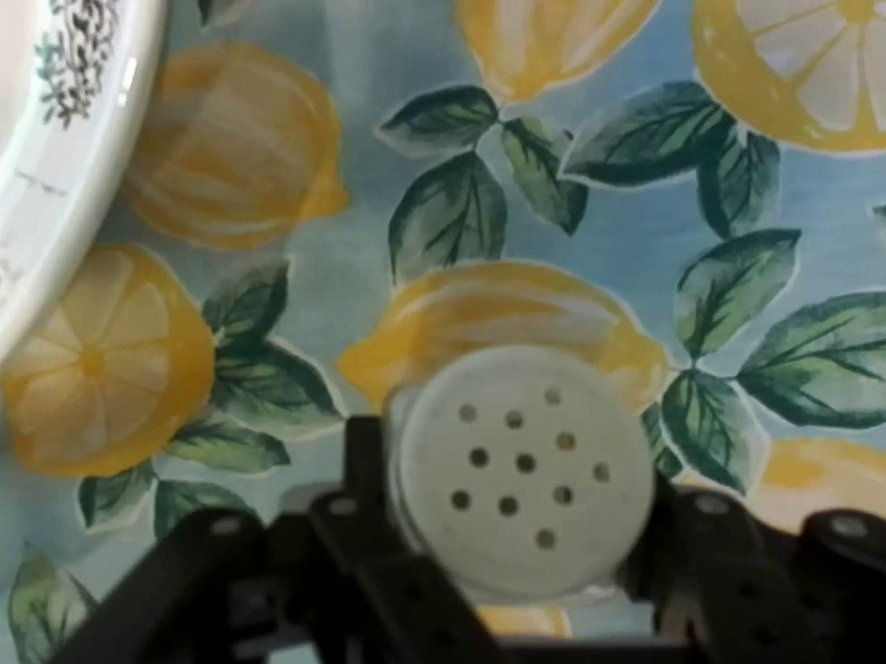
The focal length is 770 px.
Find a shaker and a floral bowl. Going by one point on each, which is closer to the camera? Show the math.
Shaker: at (525, 484), depth ≈ 13.6 cm
Floral bowl: at (35, 245), depth ≈ 18.5 cm
Depths: 13.6 < 18.5
Answer: shaker
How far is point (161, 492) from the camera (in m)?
0.24
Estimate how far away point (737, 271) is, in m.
0.22
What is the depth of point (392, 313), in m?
0.23
